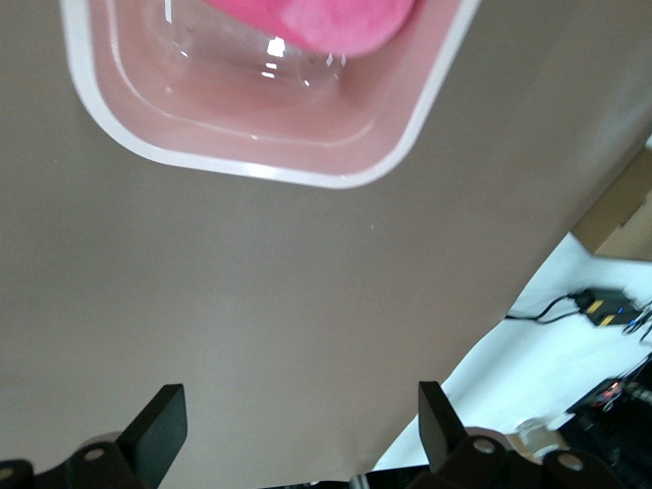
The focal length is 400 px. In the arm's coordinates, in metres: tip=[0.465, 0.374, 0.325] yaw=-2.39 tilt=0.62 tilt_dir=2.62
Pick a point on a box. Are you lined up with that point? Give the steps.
Box: pixel (255, 168)
Where the gripper would land if it went straight down: (262, 174)
Offset right in the picture ≈ -0.005 m
Offset up in the picture ≈ 0.005 m
Picture right, in the arm's axes = (cos(yaw), sin(yaw)) = (cos(-2.39), sin(-2.39)) = (-0.731, -0.683)
Picture up, in the arm's axes = (-sin(yaw), cos(yaw)) = (0.683, -0.731)
Move = offset right × picture right + offset up × picture up = -0.005 × (-0.731, -0.683) + 0.005 × (0.683, -0.731) = (0.007, 0.000) m
Goal = tip + move = (0.465, 0.374) + (0.007, 0.000) = (0.472, 0.374) m
Length of the move = √(0.007² + 0.000²) = 0.007 m
Lined up (within 0.02 m)? 0.007 < 0.02, so yes
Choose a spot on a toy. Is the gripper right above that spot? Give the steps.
Toy: pixel (326, 20)
Where the gripper would land if it went straight down: (262, 174)
Offset right in the picture ≈ 0.066 m
Offset up in the picture ≈ 0.086 m
Picture right, in the arm's axes = (cos(yaw), sin(yaw)) = (cos(-2.39), sin(-2.39)) = (-0.731, -0.683)
Picture up, in the arm's axes = (-sin(yaw), cos(yaw)) = (0.683, -0.731)
Move = offset right × picture right + offset up × picture up = 0.066 × (-0.731, -0.683) + 0.086 × (0.683, -0.731) = (0.010, -0.108) m
Goal = tip + move = (0.465, 0.374) + (0.010, -0.108) = (0.475, 0.266) m
Length of the move = √(0.010² + (-0.108)²) = 0.108 m
Lined up (within 0.02 m)? 0.108 ≥ 0.02, so no
